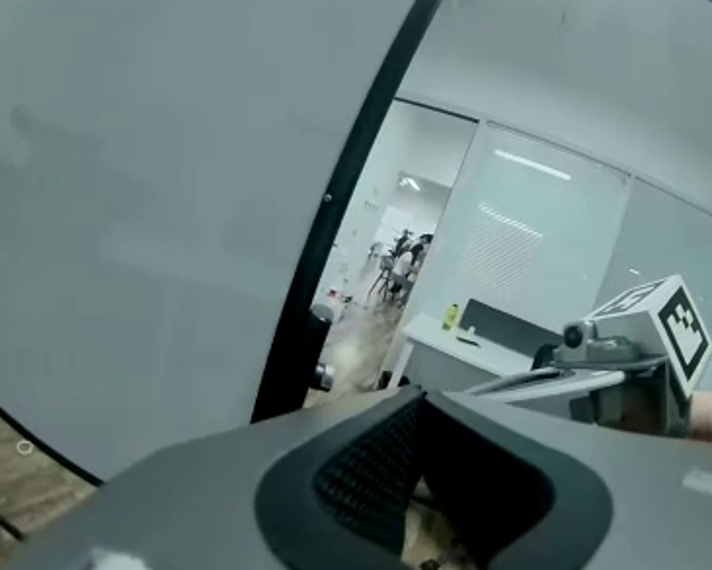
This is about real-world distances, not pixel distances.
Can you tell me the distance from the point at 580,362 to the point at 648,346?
5.2 cm

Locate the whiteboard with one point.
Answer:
(149, 145)

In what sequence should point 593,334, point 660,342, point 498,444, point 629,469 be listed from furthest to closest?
point 593,334 > point 660,342 > point 498,444 > point 629,469

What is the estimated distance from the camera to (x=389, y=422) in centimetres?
8.9

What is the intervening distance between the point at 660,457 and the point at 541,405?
11.4 cm

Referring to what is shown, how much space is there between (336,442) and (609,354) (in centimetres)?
19.2

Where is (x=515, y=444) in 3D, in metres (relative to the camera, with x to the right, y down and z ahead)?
(0.039, 0.042, 0.064)

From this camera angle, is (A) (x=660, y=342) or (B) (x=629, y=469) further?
(A) (x=660, y=342)

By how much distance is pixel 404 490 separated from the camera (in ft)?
0.313

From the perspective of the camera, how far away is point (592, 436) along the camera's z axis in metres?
0.059

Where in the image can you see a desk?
[492,360]

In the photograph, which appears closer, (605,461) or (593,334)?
(605,461)

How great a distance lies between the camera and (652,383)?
130mm

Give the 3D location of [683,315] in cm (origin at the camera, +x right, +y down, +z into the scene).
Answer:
(22.4, 3.0, 12.9)

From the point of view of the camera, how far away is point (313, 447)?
7.2cm

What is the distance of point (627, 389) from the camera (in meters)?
0.139

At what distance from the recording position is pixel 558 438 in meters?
0.062

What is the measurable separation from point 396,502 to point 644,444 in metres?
0.078

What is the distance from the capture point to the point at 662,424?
0.411 feet
